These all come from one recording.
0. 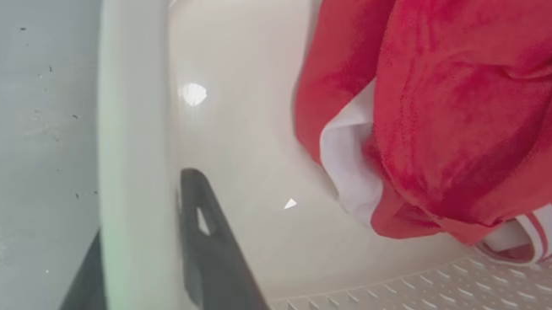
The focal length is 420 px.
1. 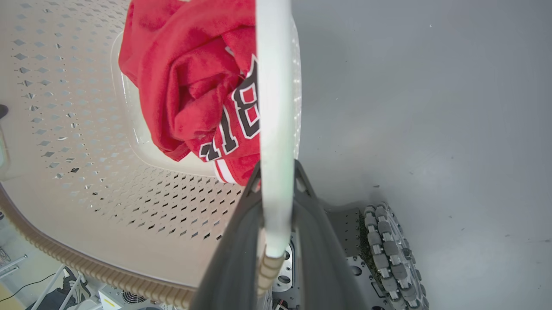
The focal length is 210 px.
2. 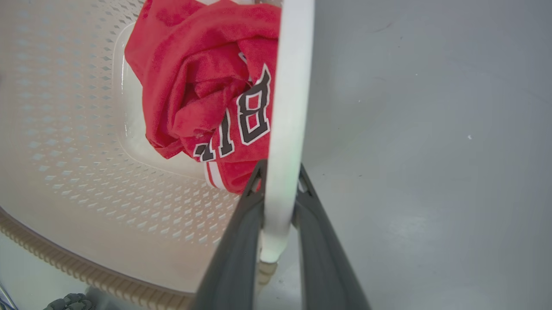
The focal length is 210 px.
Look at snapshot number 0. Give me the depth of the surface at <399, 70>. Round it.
Around 24 cm
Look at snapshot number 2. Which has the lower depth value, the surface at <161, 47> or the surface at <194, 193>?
The surface at <161, 47>
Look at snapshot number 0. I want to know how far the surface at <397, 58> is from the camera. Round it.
Around 23 cm
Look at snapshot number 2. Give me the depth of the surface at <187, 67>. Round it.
Around 17 cm
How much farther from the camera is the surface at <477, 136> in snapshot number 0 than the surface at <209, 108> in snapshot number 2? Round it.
6 cm
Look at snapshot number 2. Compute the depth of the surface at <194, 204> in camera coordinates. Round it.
Around 24 cm
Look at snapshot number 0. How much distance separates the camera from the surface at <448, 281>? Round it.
Around 31 cm
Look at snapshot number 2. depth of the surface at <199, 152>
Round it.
Around 21 cm
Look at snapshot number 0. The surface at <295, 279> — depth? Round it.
Around 29 cm
